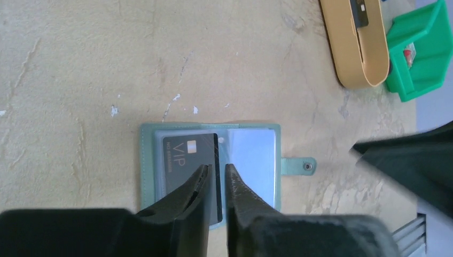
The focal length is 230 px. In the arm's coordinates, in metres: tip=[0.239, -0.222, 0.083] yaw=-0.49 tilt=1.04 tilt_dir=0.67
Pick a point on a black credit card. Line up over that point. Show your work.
Black credit card: at (190, 151)
Going straight down, the gripper lands at: (180, 164)
Offset right in the picture: about 0.009 m
Offset up in the picture: about 0.011 m
Picture right, in the arm's axes = (cos(yaw), sin(yaw)) = (cos(-0.49), sin(-0.49)) = (0.882, -0.471)
Picture up, in the arm's axes = (-sin(yaw), cos(yaw)) = (0.471, 0.882)
Move = offset right * picture right + offset up * picture up = 0.009 * (0.882, -0.471) + 0.011 * (0.471, 0.882) = (0.013, 0.005) m
New position = tip + move = (0.239, -0.222) + (0.013, 0.005) = (0.252, -0.217) m
Length of the move = sqrt(0.013^2 + 0.005^2) = 0.014 m
Lined up before the move (within 0.02 m)? 0.014 < 0.02, so yes
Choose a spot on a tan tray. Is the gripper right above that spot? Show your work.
Tan tray: at (360, 74)
Going straight down, the gripper lands at: (180, 164)
Offset right in the picture: about 0.259 m
Offset up in the picture: about 0.121 m
Picture right, in the arm's axes = (cos(yaw), sin(yaw)) = (cos(-0.49), sin(-0.49)) = (0.882, -0.471)
Picture up, in the arm's axes = (-sin(yaw), cos(yaw)) = (0.471, 0.882)
Move = offset right * picture right + offset up * picture up = 0.259 * (0.882, -0.471) + 0.121 * (0.471, 0.882) = (0.285, -0.015) m
New position = tip + move = (0.239, -0.222) + (0.285, -0.015) = (0.524, -0.237) m
Length of the move = sqrt(0.285^2 + (-0.015)^2) = 0.285 m
Lined up (within 0.02 m)? 0.285 >= 0.02, so no
